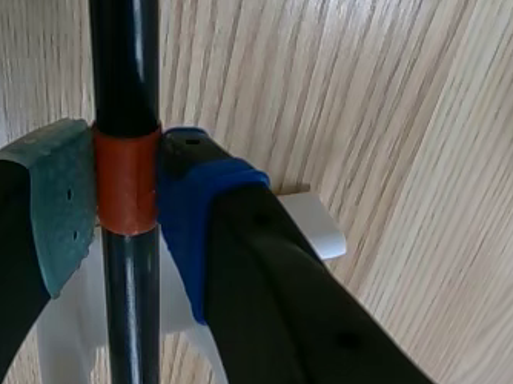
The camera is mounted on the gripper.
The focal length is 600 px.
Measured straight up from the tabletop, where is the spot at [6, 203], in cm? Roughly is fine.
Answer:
Its height is 5 centimeters.
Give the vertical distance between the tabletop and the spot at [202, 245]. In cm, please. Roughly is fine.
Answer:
Its height is 6 centimeters.
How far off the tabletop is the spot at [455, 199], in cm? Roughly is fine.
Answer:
Its height is 0 centimeters.
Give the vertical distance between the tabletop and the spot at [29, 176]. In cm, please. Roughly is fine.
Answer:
Its height is 5 centimeters.
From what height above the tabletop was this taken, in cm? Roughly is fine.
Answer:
The camera is at 12 centimeters.
